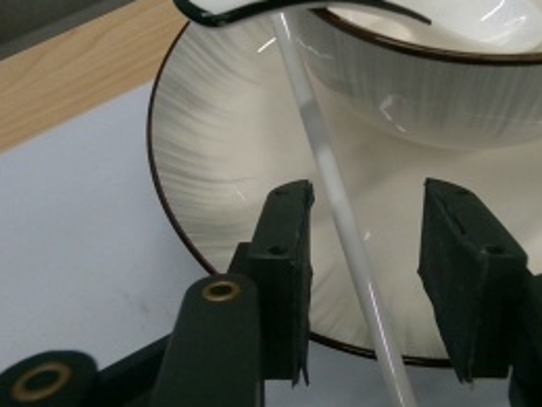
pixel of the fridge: Not in frame.
